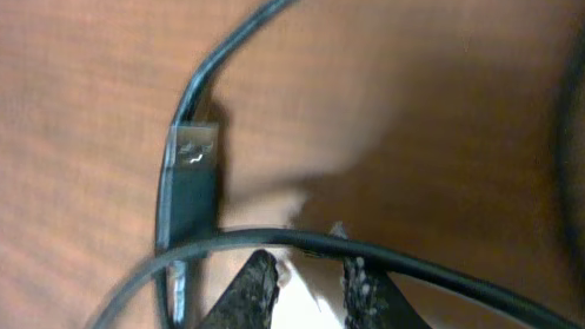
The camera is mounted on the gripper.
The distance between the lens and the spot at (323, 295) is 10.9 centimetres.
The spot at (34, 91) has a depth from the camera of 15.2 centimetres.
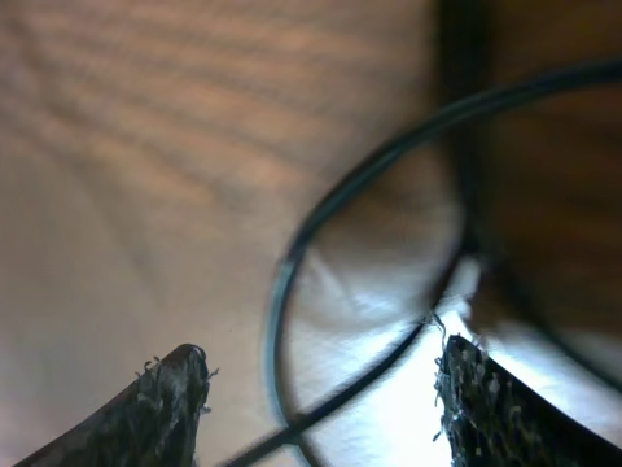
The distance between the lens and the spot at (254, 353) is 14.6 centimetres.
The spot at (87, 251) has a depth from the camera of 18.1 centimetres.
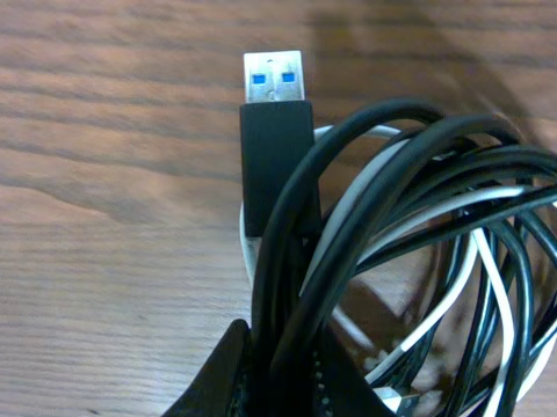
The distance between the lens and the spot at (436, 263) is 14.1 centimetres.
The spot at (92, 254) has a depth from the camera of 15.4 centimetres.
